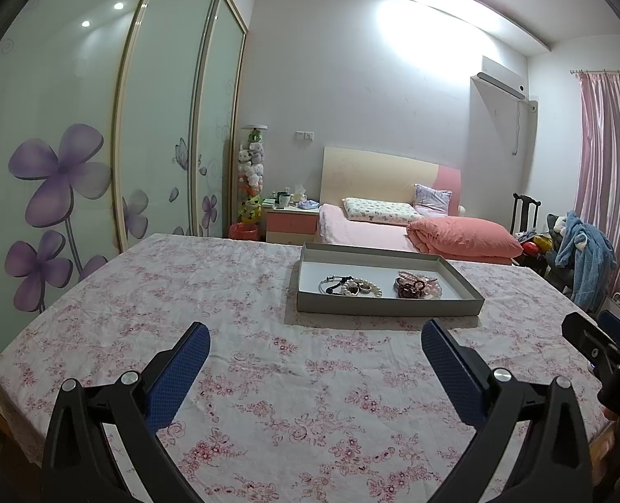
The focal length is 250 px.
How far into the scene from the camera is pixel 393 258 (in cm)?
55.1

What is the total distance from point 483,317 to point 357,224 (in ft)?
5.230

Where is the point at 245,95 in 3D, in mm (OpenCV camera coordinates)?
(-627, -1505, 2077)

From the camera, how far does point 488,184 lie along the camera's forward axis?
2381 millimetres

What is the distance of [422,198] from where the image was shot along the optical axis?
2.276 meters

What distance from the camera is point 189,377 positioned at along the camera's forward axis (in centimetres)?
8.6

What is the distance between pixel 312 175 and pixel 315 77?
0.997m

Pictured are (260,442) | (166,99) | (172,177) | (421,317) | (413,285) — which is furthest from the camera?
(172,177)

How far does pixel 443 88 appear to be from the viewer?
2.022 metres

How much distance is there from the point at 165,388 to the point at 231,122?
2.496 metres

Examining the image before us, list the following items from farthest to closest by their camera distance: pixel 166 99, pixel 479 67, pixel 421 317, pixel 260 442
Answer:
pixel 479 67, pixel 166 99, pixel 421 317, pixel 260 442

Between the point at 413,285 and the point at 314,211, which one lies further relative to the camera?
the point at 314,211

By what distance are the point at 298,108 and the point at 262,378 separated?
2.415 m

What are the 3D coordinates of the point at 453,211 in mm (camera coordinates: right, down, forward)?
(1524, -425, 2380)

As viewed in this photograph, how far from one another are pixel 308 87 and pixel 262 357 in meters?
2.462

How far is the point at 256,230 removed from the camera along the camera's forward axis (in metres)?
2.153

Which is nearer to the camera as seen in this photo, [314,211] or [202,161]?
[202,161]

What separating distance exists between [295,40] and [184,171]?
176.3cm

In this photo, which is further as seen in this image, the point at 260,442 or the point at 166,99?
the point at 166,99

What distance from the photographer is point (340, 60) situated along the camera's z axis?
195.9 cm

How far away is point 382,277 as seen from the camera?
19.49 inches

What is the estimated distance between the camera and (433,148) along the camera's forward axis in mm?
2267

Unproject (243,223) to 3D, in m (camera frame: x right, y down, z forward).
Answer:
(-0.611, -0.252, 2.266)
